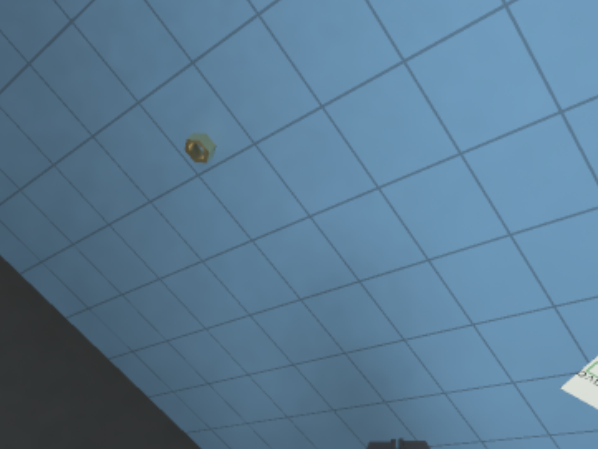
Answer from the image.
Depth order question: does pixel (141, 15) come after pixel (28, 295) going away from the camera?
No
Say whether pixel (33, 24) is located less than 10 cm from the camera that shot this.
No
Now find how far the nut located at (204, 144) is from pixel (28, 295). [cm]
24.3
Which is nearer in depth, the nut located at (204, 144) or pixel (75, 219)?
nut located at (204, 144)
